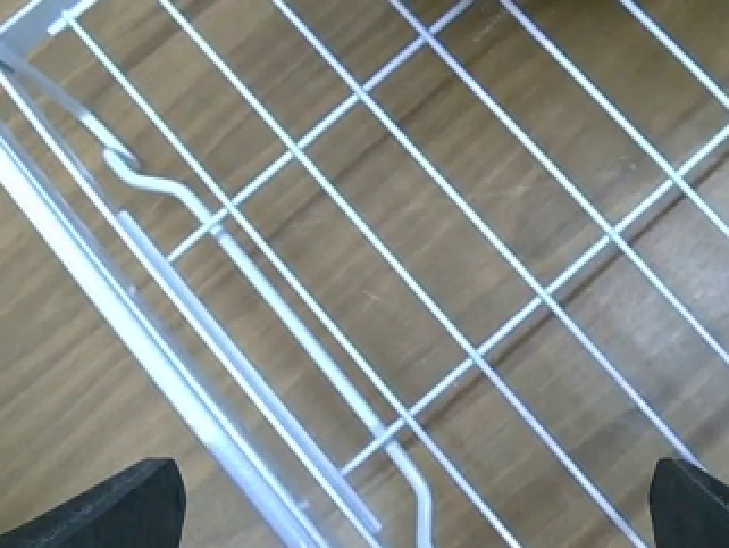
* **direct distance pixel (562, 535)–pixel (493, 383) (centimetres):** 6
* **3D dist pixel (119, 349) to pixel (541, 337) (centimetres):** 15
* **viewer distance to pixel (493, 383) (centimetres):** 28
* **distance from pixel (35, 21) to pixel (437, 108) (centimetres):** 13
